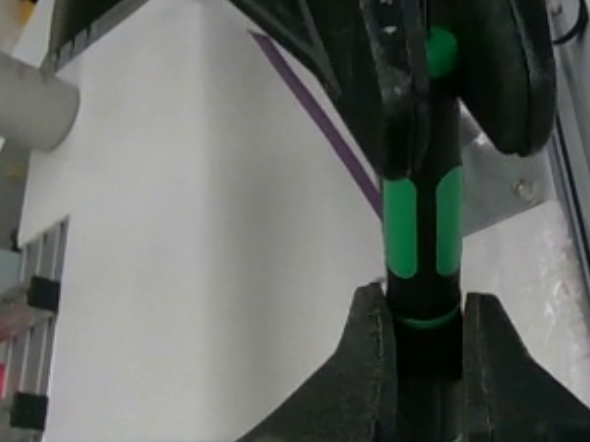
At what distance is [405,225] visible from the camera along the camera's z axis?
0.120 metres

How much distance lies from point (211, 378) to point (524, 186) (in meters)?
0.277

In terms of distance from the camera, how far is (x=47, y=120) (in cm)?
87.8

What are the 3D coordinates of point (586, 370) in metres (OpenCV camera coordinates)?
(0.144, 0.074, 0.378)

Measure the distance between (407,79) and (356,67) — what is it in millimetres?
11

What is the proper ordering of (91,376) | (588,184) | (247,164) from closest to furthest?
1. (588,184)
2. (247,164)
3. (91,376)

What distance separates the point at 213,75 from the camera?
0.722 meters

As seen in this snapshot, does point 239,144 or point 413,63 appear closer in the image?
point 413,63

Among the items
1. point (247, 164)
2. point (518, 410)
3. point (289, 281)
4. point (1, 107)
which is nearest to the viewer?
point (518, 410)

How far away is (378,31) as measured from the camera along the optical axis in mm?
95

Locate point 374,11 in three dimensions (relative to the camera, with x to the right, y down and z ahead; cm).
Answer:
(1.0, -2.6, 9.6)

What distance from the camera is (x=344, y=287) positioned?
522 mm

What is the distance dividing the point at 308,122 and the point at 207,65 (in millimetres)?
173

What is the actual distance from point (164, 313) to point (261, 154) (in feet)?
0.488

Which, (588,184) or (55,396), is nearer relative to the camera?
(588,184)

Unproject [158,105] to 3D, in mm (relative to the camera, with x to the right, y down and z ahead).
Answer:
(-125, -109, 778)

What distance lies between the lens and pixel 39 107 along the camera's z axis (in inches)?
34.14

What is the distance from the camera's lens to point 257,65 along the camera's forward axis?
0.677 meters

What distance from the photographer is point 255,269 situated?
594mm

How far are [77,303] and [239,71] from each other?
25.9cm

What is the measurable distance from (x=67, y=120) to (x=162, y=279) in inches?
11.51

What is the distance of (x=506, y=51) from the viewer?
0.096 meters

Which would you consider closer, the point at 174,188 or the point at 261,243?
the point at 261,243
